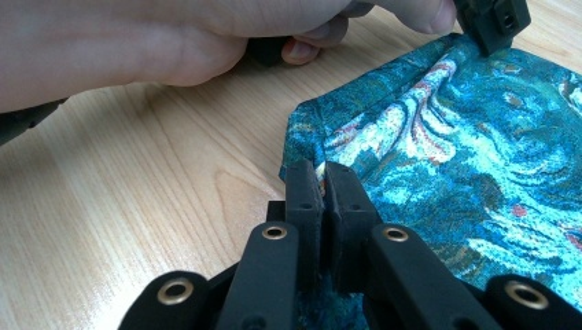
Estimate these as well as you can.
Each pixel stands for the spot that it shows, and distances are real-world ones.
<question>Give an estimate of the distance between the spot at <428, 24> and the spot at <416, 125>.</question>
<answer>1.7 in</answer>
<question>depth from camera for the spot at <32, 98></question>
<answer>3.2 in</answer>
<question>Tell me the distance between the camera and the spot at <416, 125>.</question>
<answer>4.5 in</answer>
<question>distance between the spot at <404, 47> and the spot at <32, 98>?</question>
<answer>6.9 in</answer>
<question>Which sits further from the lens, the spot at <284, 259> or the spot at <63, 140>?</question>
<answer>the spot at <63, 140></answer>
